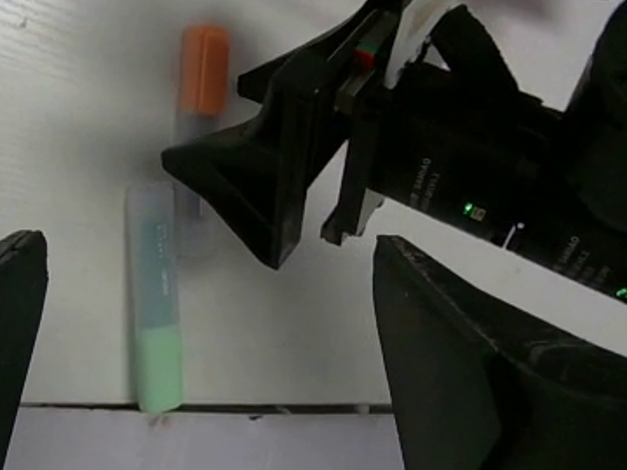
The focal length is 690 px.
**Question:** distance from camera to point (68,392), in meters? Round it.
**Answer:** 0.33 m

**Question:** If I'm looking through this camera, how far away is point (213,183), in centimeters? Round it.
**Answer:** 30 cm

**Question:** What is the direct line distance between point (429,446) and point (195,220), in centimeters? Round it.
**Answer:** 26 cm

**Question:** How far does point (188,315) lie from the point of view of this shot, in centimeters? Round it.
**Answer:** 37 cm

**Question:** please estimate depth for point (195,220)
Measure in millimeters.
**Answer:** 360 mm

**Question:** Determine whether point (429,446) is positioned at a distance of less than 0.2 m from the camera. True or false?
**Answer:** true

